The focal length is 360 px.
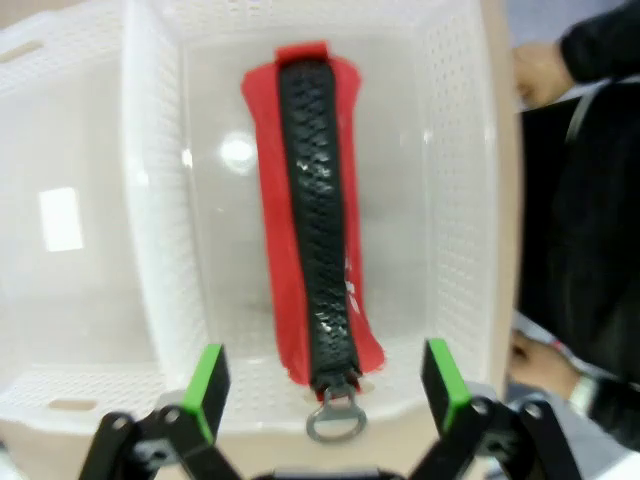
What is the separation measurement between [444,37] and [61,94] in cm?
30.3

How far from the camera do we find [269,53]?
245 mm

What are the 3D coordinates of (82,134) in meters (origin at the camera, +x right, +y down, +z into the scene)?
(-0.190, -0.089, 0.237)

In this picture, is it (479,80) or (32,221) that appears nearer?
(479,80)

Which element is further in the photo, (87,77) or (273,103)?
(87,77)

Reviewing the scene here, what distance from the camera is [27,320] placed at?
257 mm

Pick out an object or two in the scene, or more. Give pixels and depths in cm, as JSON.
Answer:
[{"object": "pouch", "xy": [311, 251], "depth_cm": 17.4}]

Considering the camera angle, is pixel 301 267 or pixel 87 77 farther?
pixel 87 77

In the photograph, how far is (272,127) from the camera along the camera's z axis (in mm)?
175

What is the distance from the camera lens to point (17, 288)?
25.1 cm

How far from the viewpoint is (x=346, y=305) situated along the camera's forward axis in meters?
0.184

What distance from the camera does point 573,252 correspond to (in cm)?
31.8

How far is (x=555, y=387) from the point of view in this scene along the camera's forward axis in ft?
1.228

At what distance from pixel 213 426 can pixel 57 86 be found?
290 millimetres

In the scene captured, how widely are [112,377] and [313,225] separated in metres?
0.233

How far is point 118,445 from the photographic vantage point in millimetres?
81

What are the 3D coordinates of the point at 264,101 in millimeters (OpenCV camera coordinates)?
(-29, -75, 176)

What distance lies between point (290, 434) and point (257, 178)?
0.232 meters
